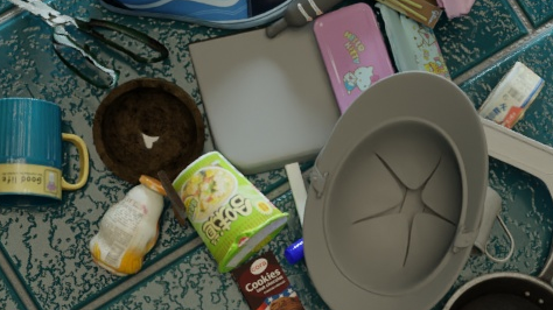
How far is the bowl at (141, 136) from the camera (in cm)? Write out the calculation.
Edges: (92, 129), (205, 129)
True size ≈ 12.5 cm
Size in the image = 205 − 92 = 113 px
Focal length ≈ 1070 px
Distance = focal length × true size ÷ size in the image = 1070 × 12.5 ÷ 113 = 118.4 cm
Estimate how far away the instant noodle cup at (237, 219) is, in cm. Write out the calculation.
Edges: (188, 165), (259, 248)
True size ≈ 12.1 cm
Size in the image = √((259 − 188)² + (248 − 165)²) = 109 px
Distance = focal length × true size ÷ size in the image = 1070 × 12.1 ÷ 109 = 118.8 cm
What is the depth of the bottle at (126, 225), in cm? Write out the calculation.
Edges: (159, 181), (105, 269)
True size ≈ 11.3 cm
Size in the image = √((159 − 105)² + (269 − 181)²) = 103 px
Distance = focal length × true size ÷ size in the image = 1070 × 11.3 ÷ 103 = 117.4 cm
